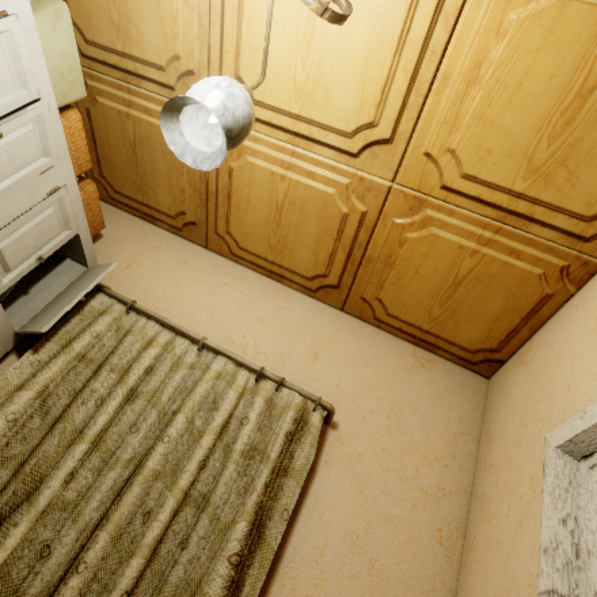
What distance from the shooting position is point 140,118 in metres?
1.95

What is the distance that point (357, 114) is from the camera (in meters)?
1.53

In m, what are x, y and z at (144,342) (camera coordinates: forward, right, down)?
(1.87, -0.68, 0.18)

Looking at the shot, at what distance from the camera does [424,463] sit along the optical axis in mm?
1912

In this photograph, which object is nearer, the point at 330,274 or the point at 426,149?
the point at 426,149

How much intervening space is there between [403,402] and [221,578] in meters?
1.05

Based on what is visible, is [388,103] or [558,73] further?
[388,103]

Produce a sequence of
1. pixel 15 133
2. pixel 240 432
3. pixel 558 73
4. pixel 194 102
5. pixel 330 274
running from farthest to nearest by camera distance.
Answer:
1. pixel 330 274
2. pixel 240 432
3. pixel 15 133
4. pixel 558 73
5. pixel 194 102

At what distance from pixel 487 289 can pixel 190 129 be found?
1344 millimetres

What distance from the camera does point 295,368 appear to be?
2.07 metres

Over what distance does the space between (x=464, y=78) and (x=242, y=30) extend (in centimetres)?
78

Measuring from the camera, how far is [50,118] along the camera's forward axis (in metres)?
1.43

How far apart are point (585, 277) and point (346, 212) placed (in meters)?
0.90

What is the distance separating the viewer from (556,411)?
149 centimetres

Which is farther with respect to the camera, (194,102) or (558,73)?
(558,73)

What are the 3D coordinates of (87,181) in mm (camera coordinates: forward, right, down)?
(2000, -1032, -577)

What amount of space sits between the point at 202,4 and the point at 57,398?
1.61m

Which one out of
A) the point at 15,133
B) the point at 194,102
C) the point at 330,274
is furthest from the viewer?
the point at 330,274

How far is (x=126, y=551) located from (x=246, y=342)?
3.09ft

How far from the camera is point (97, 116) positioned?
6.73 ft

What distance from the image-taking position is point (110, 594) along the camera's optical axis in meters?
1.36

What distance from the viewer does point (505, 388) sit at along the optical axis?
198 cm

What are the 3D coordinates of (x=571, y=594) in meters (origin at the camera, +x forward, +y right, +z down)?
(1.07, 0.59, 0.64)
